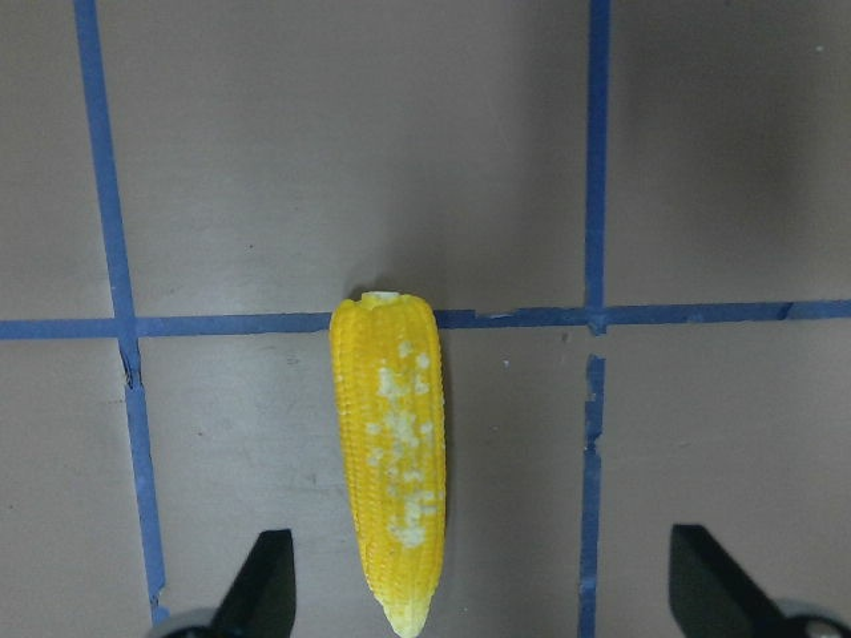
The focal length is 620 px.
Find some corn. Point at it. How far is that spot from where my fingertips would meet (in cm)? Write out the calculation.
Where the fingertips would meet: at (476, 542), depth ≈ 16.0 cm
Corn: at (386, 346), depth ≈ 26.8 cm
Ahead = object depth - fingertip depth = 26.8 - 16.0 = 10.8 cm
Right of the fingertips ≈ -3.1 cm
Down from the fingertips ≈ -4.7 cm
Straight-line distance = sqrt(ahead^2 + right^2 + down^2) = sqrt(10.8^2 + (-3.1)^2 + (-4.7)^2) = 12.2 cm
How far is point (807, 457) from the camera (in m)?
0.34
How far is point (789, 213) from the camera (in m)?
0.31
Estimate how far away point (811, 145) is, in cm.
30.7
